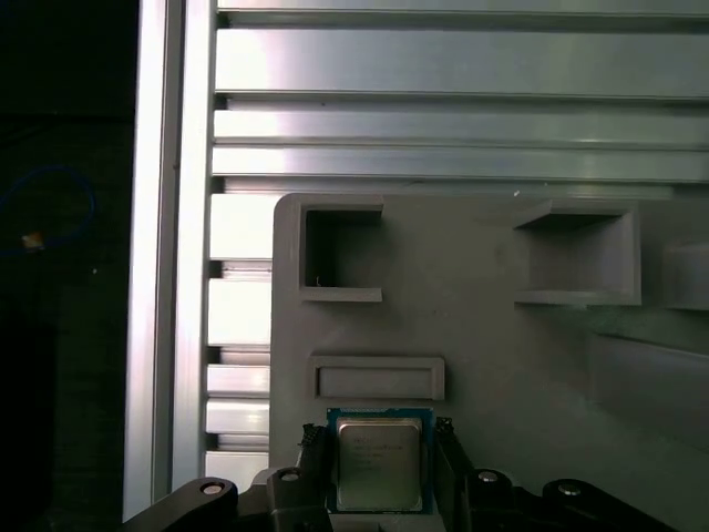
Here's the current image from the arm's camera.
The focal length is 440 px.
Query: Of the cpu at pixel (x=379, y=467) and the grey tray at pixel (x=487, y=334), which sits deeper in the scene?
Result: grey tray
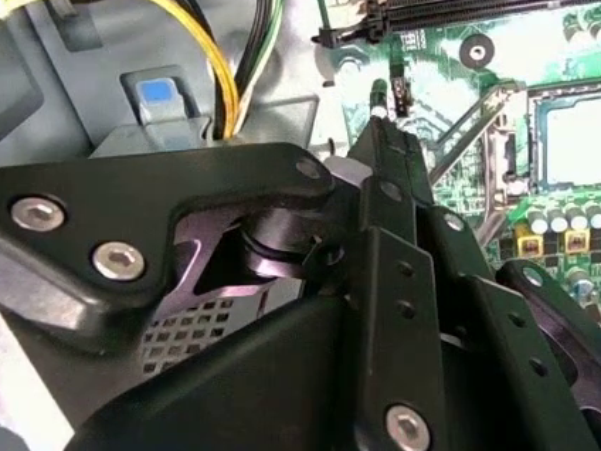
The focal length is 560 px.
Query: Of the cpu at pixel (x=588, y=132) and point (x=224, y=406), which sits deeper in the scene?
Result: cpu at pixel (x=588, y=132)
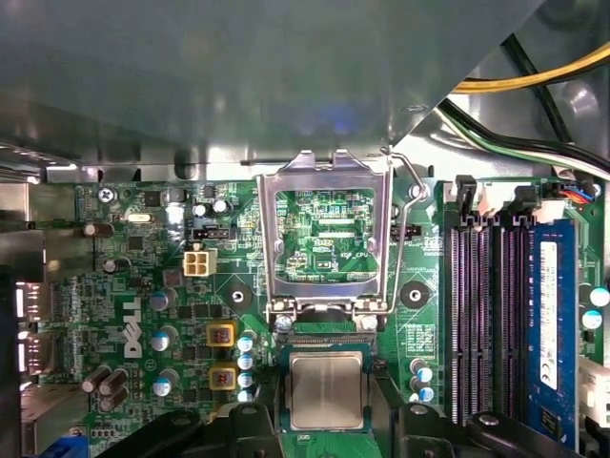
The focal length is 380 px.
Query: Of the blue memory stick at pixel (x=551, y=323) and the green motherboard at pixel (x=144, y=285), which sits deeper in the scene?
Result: green motherboard
